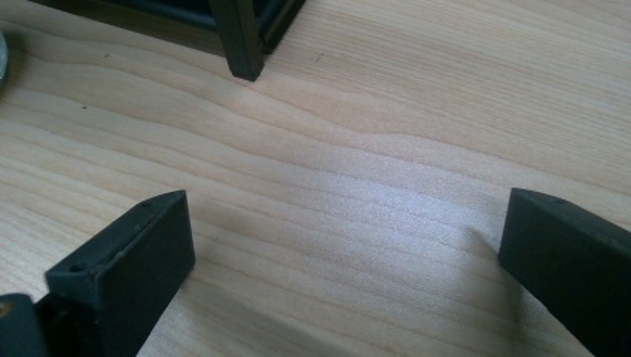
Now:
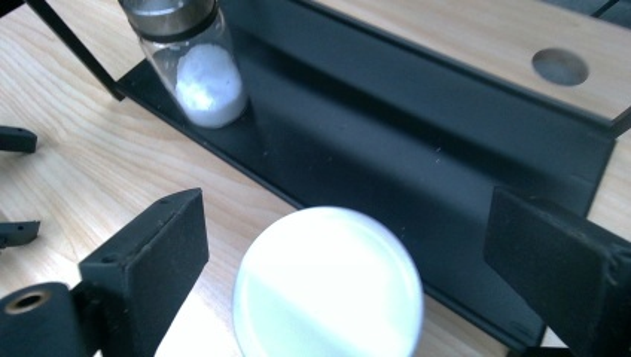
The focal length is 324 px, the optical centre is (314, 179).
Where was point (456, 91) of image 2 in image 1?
out of view
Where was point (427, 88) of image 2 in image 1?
out of view
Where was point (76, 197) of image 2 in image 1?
out of view
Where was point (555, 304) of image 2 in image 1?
on the gripper
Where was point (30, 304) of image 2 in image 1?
on the gripper
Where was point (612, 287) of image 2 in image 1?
on the gripper
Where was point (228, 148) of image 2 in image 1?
out of view
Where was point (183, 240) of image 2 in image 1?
on the gripper
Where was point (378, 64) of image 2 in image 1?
out of view
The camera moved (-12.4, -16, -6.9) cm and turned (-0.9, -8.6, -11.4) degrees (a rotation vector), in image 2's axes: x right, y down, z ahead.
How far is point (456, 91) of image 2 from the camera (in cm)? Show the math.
In image 1: out of view, so can't triangulate
Estimated depth ≈ 28.2 cm
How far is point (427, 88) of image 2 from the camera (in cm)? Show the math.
In image 1: out of view, so can't triangulate
Estimated depth ≈ 28.6 cm
